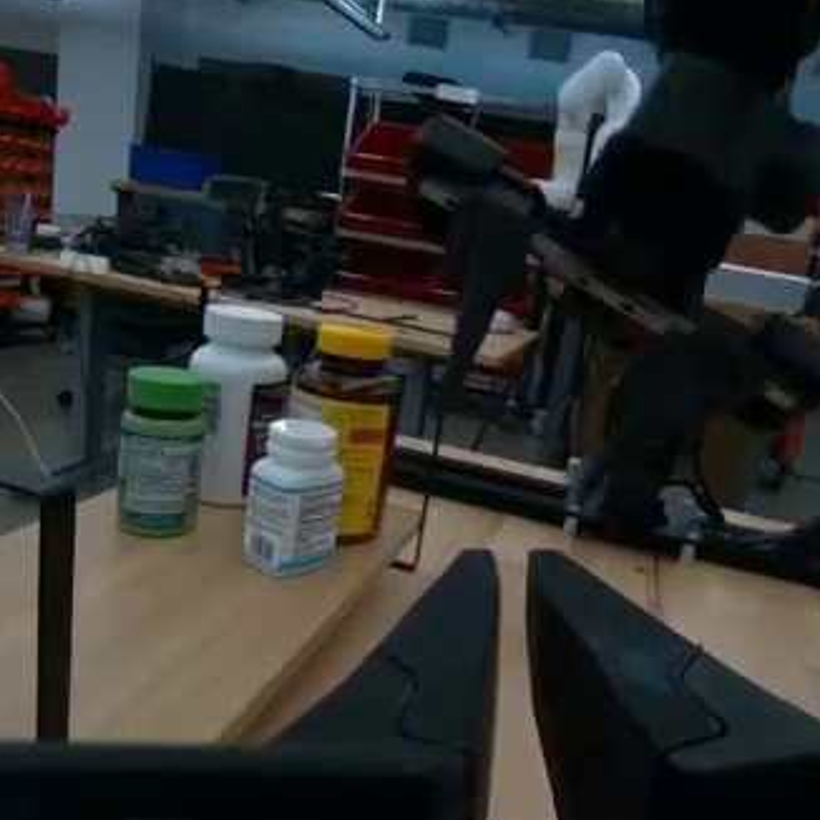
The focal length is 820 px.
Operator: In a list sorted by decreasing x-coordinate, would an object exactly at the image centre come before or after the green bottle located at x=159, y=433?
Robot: before
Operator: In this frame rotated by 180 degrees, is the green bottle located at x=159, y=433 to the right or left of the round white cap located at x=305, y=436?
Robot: right
